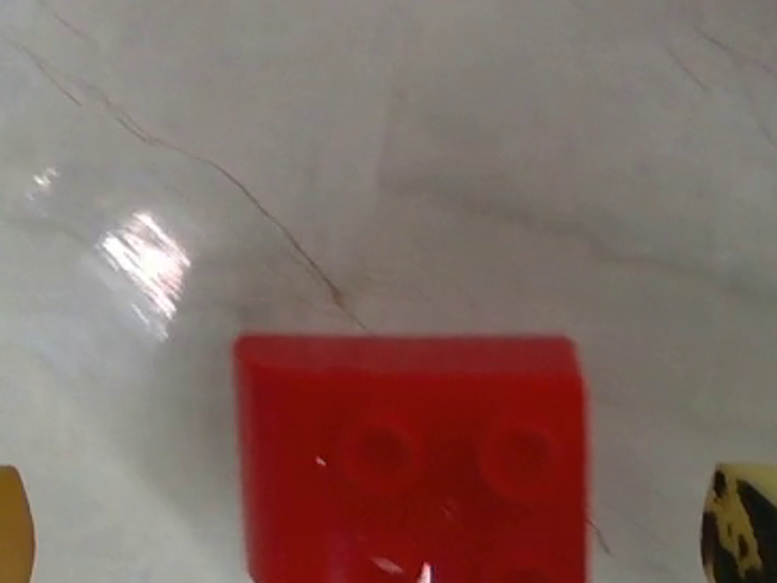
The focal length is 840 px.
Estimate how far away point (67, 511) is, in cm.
12.9
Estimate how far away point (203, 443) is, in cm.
12.4
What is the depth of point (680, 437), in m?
0.112
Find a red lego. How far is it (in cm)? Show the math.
Pixel: (416, 488)
Edge pixels: (244, 480), (587, 484)
Apparent span = √((587 - 244)² + (484 - 480)²) = 343 px
Physical span ≈ 4.3 cm
Distance from the camera = focal length × physical span / apparent span = 840 × 4.3 / 343 = 10.5 cm
